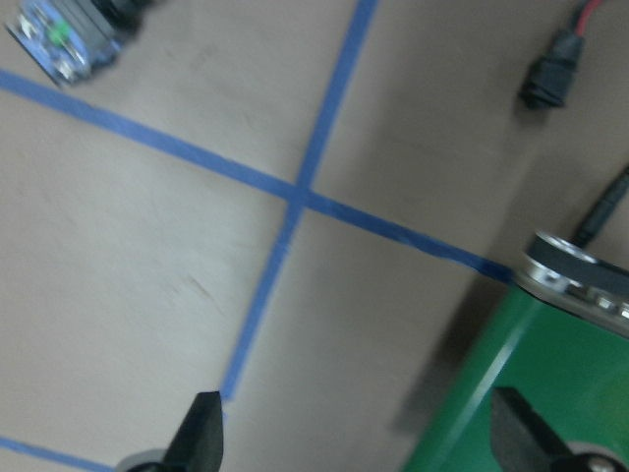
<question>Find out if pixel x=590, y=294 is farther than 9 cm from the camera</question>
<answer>Yes.</answer>
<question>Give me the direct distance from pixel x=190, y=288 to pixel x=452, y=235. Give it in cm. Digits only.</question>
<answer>16.3</answer>
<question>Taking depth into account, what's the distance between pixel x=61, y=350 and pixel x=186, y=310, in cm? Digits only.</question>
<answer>8.7</answer>
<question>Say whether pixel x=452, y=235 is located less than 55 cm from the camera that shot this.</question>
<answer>Yes.</answer>
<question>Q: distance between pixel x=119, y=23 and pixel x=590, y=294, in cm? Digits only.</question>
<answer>25.6</answer>
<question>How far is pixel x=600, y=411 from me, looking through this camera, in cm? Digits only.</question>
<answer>23.3</answer>
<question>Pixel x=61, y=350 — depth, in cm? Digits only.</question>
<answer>29.4</answer>
